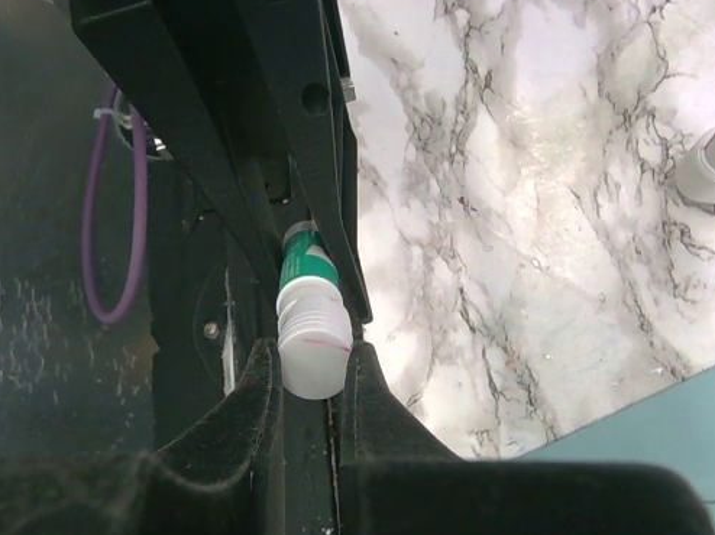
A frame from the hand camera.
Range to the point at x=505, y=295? 35.8 centimetres.
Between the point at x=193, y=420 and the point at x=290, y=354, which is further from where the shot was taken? The point at x=193, y=420.
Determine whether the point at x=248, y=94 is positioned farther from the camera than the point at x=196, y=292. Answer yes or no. No.
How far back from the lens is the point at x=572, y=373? 34.0 centimetres.
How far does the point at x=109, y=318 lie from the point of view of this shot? 35.5 centimetres.
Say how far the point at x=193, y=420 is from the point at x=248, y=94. 26.7 centimetres.
